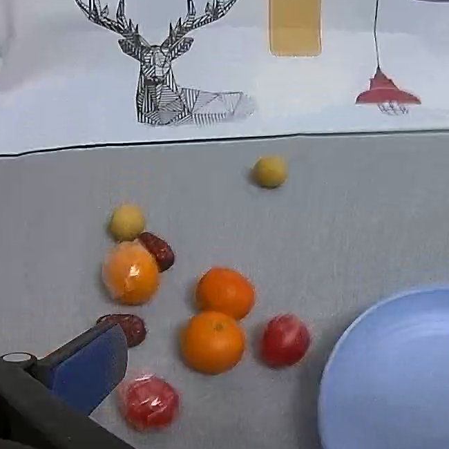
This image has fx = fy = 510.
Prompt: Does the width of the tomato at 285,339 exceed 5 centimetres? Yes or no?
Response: No

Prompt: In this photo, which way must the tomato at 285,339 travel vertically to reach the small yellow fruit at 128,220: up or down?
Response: Up

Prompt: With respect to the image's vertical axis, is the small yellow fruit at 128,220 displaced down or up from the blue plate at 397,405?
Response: Up

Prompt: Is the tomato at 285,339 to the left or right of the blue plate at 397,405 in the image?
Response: Left

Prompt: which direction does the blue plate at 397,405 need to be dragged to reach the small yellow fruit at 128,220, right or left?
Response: Left

